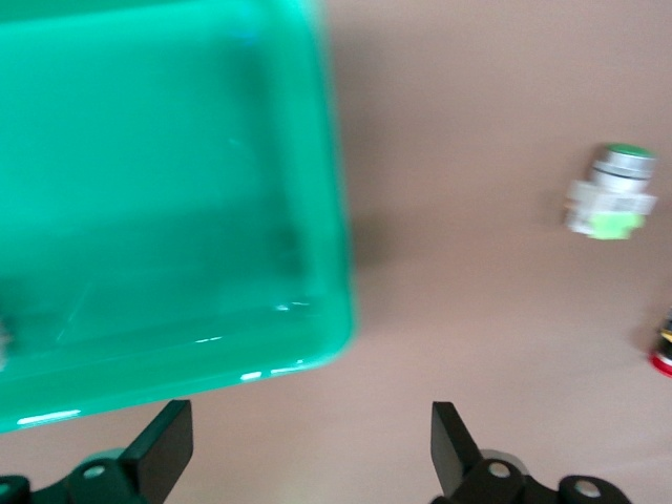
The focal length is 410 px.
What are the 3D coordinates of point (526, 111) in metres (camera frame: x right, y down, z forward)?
(0.121, -0.094, 0.262)

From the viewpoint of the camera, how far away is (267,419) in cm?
37.3

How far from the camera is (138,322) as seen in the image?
0.29 m

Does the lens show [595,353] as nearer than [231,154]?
No

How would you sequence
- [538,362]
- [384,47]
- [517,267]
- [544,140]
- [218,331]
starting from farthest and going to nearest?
[538,362]
[517,267]
[218,331]
[544,140]
[384,47]

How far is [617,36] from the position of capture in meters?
0.25

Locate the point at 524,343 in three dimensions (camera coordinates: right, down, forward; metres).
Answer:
(0.174, 0.082, 0.381)

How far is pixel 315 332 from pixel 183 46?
199mm

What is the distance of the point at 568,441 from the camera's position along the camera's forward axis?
492mm

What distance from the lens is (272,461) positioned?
408 mm

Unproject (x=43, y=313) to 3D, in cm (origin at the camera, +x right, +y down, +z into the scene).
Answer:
(-20.2, 3.9, 27.5)

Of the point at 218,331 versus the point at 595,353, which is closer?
the point at 218,331

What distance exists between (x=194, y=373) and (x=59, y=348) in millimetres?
100

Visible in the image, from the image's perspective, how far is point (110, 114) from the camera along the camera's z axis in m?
0.22

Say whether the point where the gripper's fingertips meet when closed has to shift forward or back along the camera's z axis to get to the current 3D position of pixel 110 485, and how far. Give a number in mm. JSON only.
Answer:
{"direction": "back", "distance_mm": 67}

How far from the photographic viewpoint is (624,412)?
0.48 meters

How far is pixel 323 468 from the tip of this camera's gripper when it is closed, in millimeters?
313

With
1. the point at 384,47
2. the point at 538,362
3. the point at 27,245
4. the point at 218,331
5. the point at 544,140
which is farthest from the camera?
the point at 538,362

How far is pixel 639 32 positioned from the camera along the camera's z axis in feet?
0.81

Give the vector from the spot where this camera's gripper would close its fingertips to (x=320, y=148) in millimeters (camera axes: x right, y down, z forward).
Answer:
(0, -121, 57)

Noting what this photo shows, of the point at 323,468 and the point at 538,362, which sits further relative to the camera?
the point at 323,468

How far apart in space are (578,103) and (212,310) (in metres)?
0.29

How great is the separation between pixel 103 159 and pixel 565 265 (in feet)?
1.14

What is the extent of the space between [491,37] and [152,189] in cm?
21.9

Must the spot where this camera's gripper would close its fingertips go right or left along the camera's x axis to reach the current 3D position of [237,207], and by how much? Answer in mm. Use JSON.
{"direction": "left", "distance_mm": 54}

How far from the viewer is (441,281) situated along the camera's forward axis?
323 mm

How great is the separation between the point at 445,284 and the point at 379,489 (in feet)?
0.97
